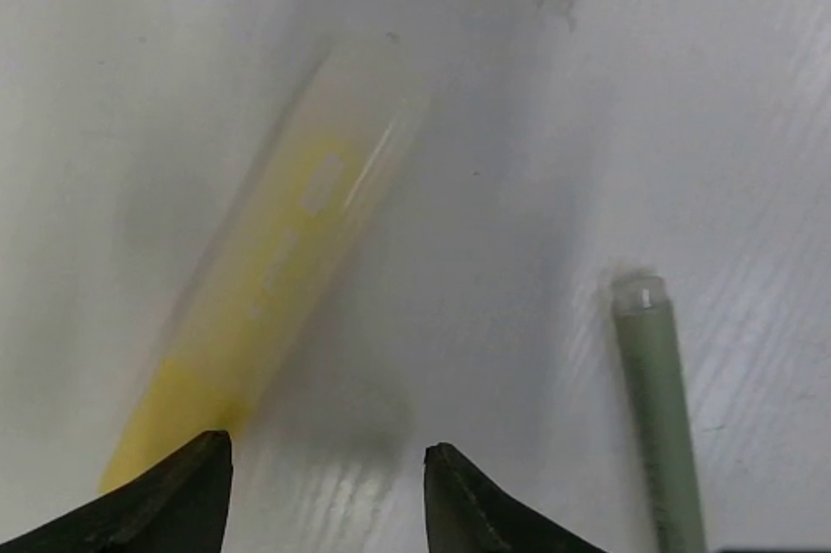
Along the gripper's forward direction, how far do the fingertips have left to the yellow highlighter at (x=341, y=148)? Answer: About 1.9 inches.
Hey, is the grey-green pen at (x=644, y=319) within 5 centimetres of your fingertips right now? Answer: Nope.
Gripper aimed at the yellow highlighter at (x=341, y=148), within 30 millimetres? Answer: Nope.
